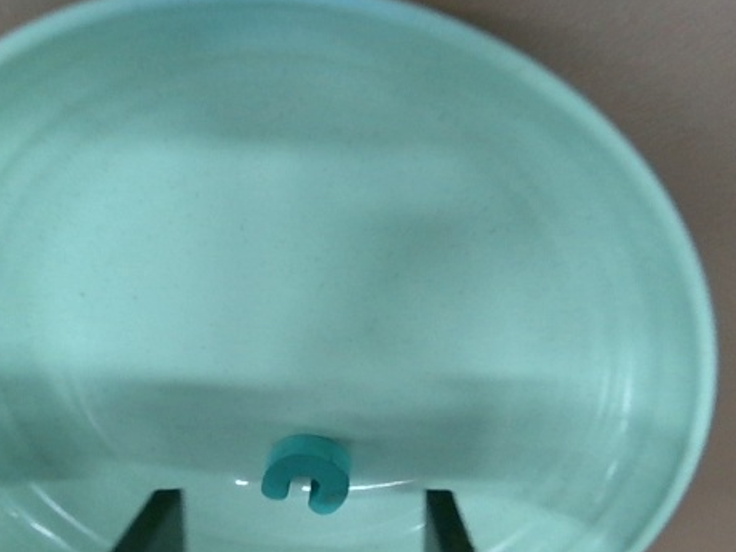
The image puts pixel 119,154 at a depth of 13.1 cm.
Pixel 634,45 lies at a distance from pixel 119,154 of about 11.0 cm.
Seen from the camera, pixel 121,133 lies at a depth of 12.7 cm.
